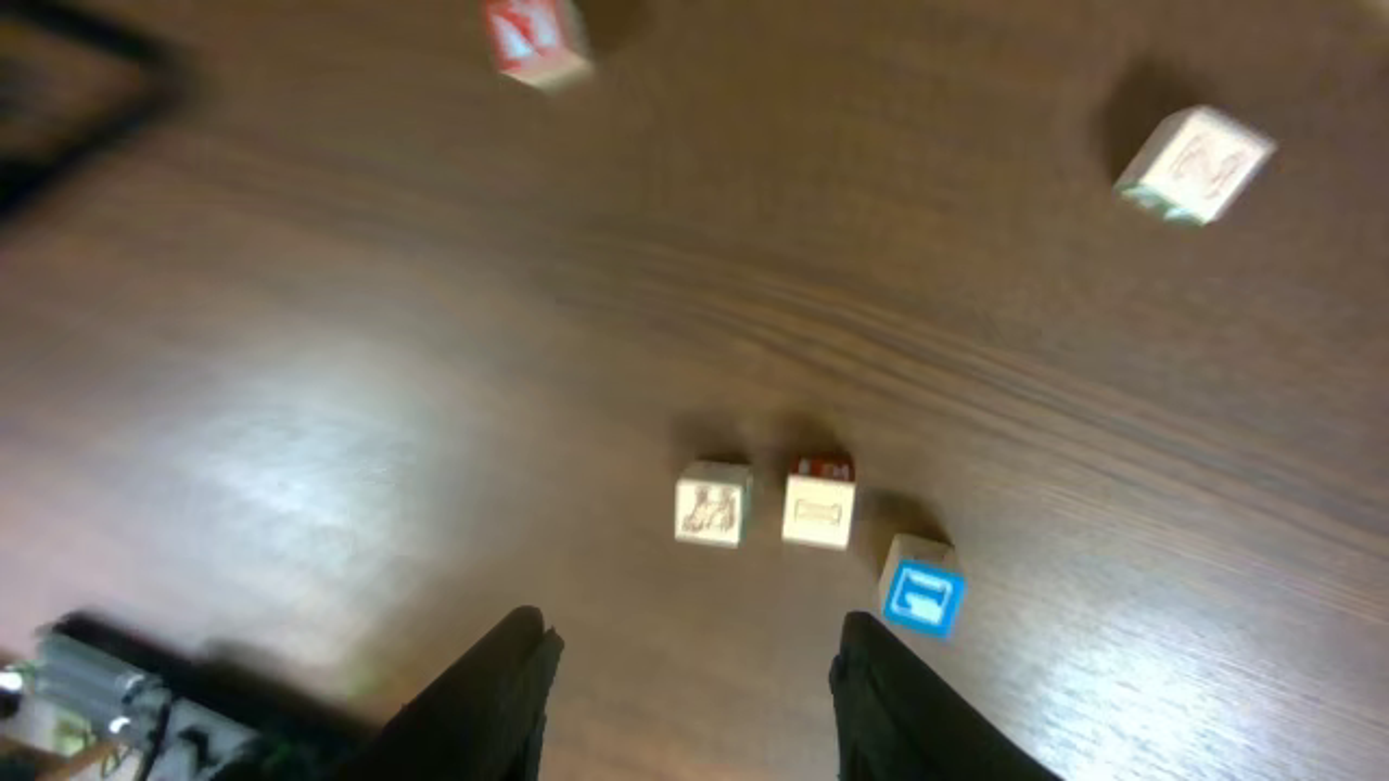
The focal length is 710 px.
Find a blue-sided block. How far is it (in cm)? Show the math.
Pixel: (927, 586)
Opposite edges: (891, 587), (957, 609)
Span in the image = √((957 − 891)² + (609 − 587)²) = 70 px
Real span ≈ 2.9 cm
Distance = focal length × real span / span in the image = 710 × 2.9 / 70 = 29.4 cm
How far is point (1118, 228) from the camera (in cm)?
29.0
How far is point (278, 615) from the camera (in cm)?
44.4
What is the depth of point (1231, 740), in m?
0.323
